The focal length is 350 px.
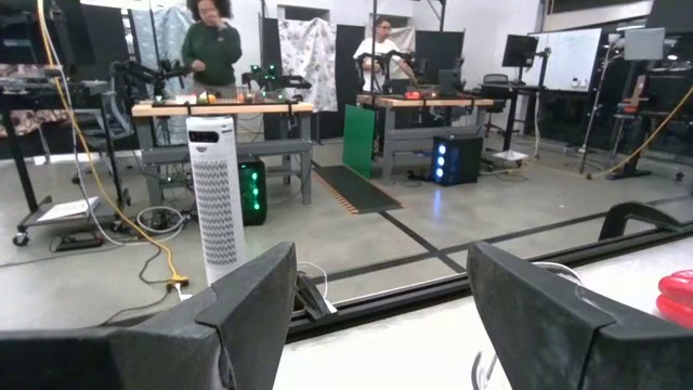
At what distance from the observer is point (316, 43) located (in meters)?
4.020

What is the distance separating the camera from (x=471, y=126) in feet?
12.277

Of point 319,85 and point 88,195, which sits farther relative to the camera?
point 319,85

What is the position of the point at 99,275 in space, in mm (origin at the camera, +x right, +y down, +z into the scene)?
(-1432, 439, 1981)

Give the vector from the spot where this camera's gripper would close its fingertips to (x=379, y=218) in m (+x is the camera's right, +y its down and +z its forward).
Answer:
(0.217, 0.133, 2.609)

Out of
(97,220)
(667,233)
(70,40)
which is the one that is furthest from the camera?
(97,220)

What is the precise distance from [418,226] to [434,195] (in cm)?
71.4

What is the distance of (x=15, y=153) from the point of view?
7.765ft

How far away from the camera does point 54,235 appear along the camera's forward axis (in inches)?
94.76

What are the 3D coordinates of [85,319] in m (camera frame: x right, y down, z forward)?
(-1.253, 0.569, 1.639)

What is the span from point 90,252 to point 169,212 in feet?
1.772

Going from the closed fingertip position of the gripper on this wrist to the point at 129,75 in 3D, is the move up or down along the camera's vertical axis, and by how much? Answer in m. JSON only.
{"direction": "up", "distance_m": 0.888}

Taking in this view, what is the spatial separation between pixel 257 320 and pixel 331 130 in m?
4.512

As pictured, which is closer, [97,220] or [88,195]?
[97,220]

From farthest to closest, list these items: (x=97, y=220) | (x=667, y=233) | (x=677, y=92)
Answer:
(x=677, y=92), (x=97, y=220), (x=667, y=233)

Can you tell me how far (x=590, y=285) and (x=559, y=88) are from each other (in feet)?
15.938

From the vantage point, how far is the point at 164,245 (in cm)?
229.0

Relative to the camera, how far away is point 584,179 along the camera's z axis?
141.89 inches

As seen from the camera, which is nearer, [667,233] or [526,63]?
[667,233]

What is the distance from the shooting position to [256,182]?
251.3cm

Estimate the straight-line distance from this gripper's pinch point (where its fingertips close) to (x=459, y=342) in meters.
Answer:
0.287

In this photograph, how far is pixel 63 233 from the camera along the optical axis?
2422 millimetres

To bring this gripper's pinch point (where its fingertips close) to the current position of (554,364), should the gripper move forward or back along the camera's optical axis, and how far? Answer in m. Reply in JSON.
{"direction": "back", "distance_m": 0.042}

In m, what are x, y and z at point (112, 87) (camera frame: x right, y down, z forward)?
(-1.644, -0.769, 2.398)

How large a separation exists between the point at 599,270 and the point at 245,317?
1.829 ft

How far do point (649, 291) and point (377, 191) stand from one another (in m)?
2.830

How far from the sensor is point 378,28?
3461 millimetres
